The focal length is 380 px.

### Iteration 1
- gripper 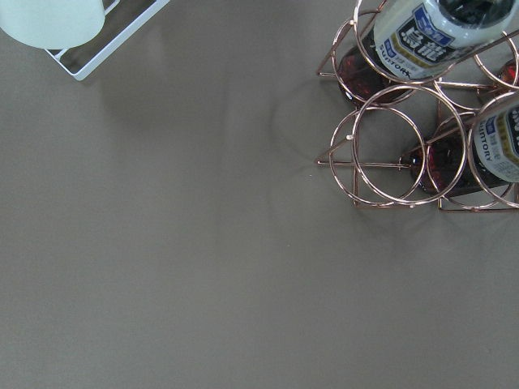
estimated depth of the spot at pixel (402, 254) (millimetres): 385

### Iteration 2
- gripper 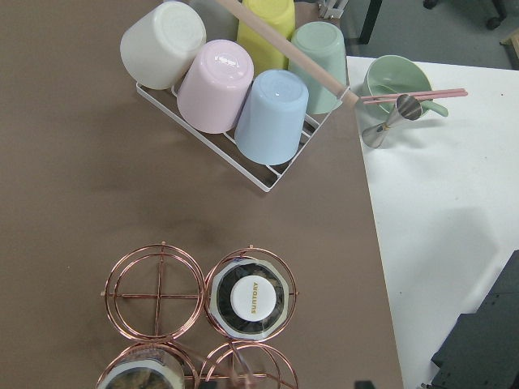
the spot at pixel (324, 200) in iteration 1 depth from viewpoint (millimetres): 381
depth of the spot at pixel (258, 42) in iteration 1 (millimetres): 384
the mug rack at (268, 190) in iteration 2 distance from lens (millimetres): 502
